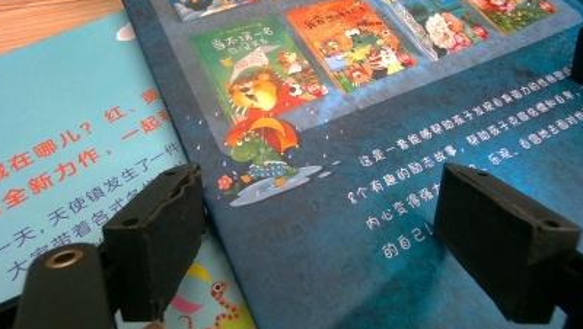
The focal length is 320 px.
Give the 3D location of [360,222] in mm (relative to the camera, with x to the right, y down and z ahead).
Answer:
(20, 17, 93)

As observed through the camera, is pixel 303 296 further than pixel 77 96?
No

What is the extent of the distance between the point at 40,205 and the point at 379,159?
0.109m

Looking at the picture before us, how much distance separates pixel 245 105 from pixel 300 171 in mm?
31

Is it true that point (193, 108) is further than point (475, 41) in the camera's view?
No

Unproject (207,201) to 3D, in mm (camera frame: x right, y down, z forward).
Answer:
(-25, 11, 93)

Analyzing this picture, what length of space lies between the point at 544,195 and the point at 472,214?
0.049 meters

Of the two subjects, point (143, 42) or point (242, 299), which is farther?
point (143, 42)

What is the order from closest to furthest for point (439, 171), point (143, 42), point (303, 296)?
point (303, 296)
point (439, 171)
point (143, 42)

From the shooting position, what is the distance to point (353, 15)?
0.145 meters

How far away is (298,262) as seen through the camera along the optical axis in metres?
0.086

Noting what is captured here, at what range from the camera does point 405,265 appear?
0.088 meters

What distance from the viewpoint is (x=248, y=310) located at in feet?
0.278

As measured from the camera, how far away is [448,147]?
4.27 inches

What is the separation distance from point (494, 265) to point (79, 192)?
0.119 m

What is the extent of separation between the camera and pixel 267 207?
0.093m

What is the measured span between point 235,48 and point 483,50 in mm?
108

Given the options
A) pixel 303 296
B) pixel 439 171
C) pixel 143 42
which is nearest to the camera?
pixel 303 296

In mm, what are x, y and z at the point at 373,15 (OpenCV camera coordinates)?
(38, -69, 147)

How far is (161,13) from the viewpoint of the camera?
13.3 centimetres

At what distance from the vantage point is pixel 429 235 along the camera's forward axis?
0.303ft

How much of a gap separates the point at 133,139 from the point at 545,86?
164mm

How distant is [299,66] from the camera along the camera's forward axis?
123mm
